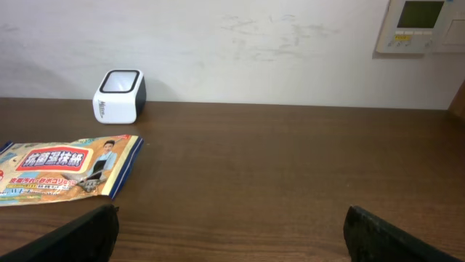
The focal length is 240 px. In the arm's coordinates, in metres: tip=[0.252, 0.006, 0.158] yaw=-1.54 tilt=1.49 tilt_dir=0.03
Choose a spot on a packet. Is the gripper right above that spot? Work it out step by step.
Packet: at (52, 172)
Spot straight below the gripper: below the picture
Error right in the picture ≈ -0.247 m
Error up in the picture ≈ 0.190 m
Picture right, in the arm's axes = (cos(yaw), sin(yaw)) = (cos(-1.54), sin(-1.54)) = (0.031, -1.000)
Picture up, in the arm's axes = (-sin(yaw), cos(yaw)) = (1.000, 0.031)
Move = error right * picture right + error up * picture up = -0.247 * (0.031, -1.000) + 0.190 * (1.000, 0.031) = (0.182, 0.253) m
New position = tip + move = (0.252, 0.006) + (0.182, 0.253) = (0.434, 0.259) m
Distance to move = sqrt(0.182^2 + 0.253^2) = 0.312 m
Lined up (within 0.02 m)? 0.312 >= 0.02, so no
